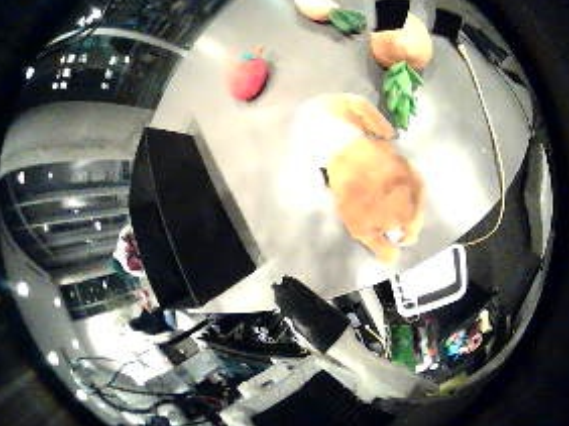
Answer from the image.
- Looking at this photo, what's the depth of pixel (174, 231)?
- 20.1 centimeters
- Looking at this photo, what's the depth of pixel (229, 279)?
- 23.7 centimeters
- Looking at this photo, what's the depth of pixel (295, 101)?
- 20.8 centimeters
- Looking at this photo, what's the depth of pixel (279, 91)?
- 21.7 centimeters
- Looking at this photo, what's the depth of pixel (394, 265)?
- 17.9 centimeters
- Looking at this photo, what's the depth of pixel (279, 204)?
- 25.3 centimeters
